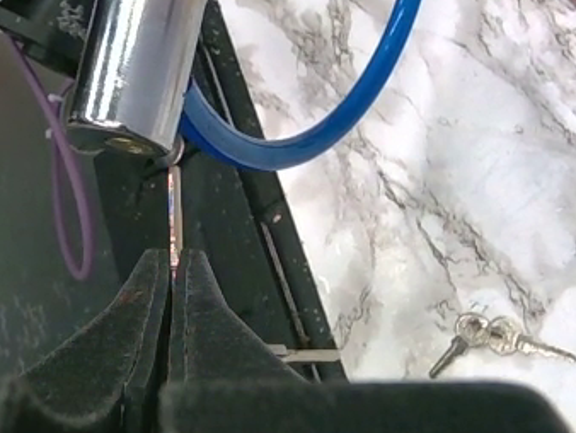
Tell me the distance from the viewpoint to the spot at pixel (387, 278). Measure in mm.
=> roughly 418 millimeters
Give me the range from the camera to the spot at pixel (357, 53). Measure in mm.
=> roughly 459 millimeters
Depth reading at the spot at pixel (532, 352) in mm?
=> roughly 373 millimeters
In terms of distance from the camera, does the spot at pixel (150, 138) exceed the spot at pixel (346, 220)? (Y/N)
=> N
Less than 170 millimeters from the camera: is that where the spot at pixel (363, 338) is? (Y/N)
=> N
